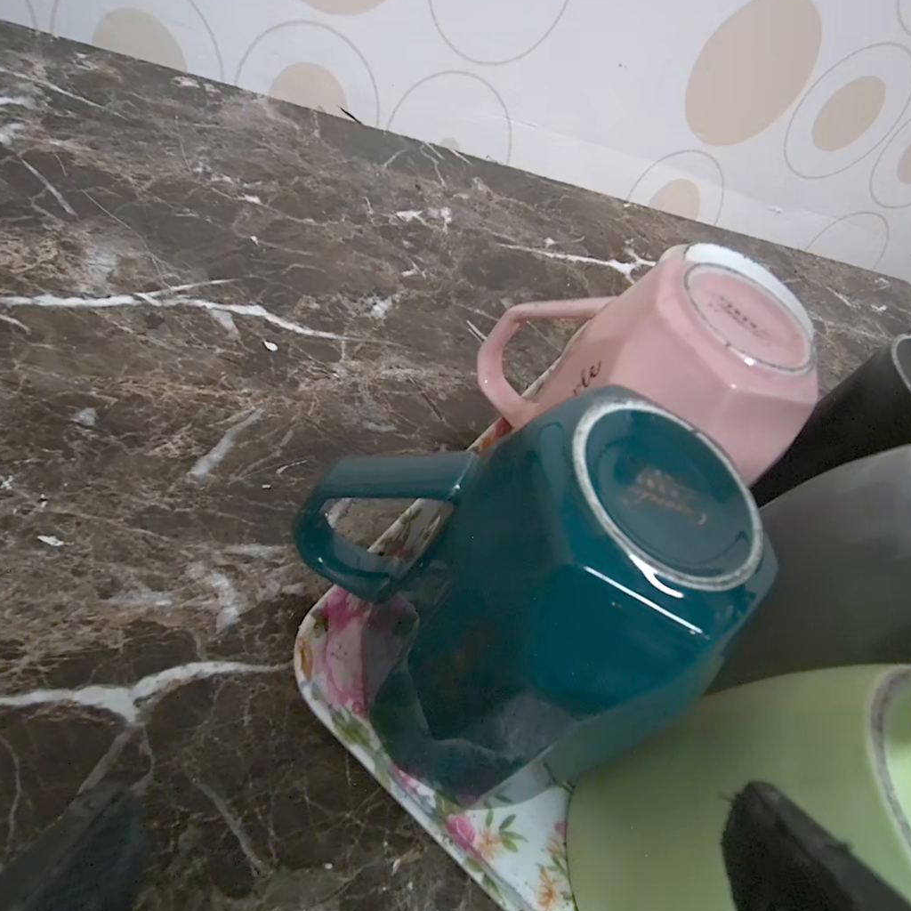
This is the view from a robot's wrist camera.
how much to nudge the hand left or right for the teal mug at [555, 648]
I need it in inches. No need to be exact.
The lateral move that lines the hand up with the teal mug at [555, 648] is 1 in to the right.

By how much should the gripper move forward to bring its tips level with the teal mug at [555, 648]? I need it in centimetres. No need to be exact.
The remaining forward travel before the fingers are even with the teal mug at [555, 648] is 4 cm.

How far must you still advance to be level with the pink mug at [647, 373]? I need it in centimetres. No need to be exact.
The axial distance from the jaws to the pink mug at [647, 373] is 11 cm.

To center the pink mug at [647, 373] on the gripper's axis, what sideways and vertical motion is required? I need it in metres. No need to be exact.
The alignment correction needed for the pink mug at [647, 373] in the gripper's own frame is 0.07 m to the right and 0.03 m up.

